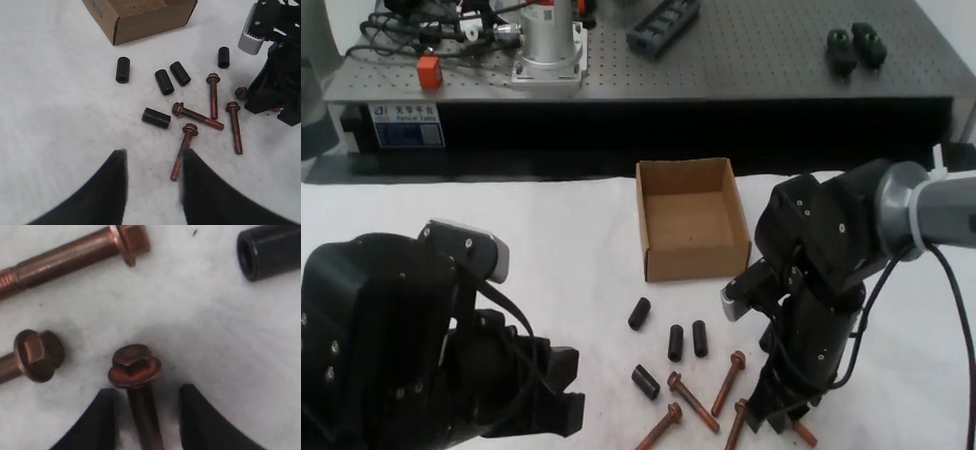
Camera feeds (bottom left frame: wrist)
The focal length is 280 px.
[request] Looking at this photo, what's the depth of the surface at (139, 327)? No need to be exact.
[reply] Looks like 10 cm.
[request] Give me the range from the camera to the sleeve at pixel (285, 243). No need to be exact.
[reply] The camera is 9 cm from the sleeve at pixel (285, 243).
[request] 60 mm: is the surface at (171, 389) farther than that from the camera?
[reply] yep
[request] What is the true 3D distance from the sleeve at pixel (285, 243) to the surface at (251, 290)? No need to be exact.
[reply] It's about 2 cm.
